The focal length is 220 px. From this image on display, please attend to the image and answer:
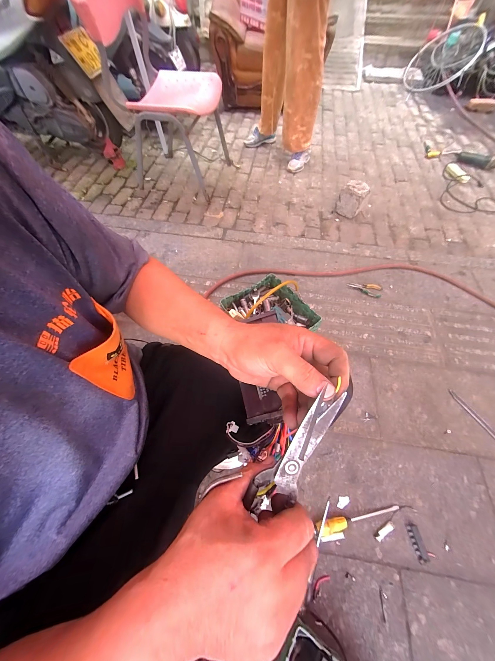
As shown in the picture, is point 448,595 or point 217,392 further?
point 448,595

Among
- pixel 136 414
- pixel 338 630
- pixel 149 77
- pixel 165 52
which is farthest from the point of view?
pixel 165 52

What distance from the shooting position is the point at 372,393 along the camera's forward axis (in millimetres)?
809

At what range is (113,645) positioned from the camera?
0.16 m

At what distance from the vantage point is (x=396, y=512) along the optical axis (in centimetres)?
64.0

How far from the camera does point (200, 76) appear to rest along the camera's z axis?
121.3 cm

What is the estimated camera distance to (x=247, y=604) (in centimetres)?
15.7

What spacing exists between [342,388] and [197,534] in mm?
179

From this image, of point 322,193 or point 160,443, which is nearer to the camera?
point 160,443

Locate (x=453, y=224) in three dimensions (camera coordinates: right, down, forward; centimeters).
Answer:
(130.6, -67.3, 138.9)

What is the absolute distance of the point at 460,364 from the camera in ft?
2.91

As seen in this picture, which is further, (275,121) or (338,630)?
(275,121)

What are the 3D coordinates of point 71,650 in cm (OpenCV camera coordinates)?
(-13.3, 24.3, 16.6)

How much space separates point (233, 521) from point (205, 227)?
1383 mm

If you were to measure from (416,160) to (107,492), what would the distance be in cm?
272.9

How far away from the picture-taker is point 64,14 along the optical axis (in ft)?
3.60

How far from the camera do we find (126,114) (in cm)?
130.4

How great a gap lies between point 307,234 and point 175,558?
1.41 meters

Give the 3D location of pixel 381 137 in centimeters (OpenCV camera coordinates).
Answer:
(124.3, -179.5, 203.5)

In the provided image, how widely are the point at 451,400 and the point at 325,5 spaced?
2.04m

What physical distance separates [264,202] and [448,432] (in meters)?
1.49

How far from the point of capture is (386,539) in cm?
60.8

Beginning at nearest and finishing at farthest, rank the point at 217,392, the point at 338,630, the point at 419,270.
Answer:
the point at 217,392, the point at 338,630, the point at 419,270
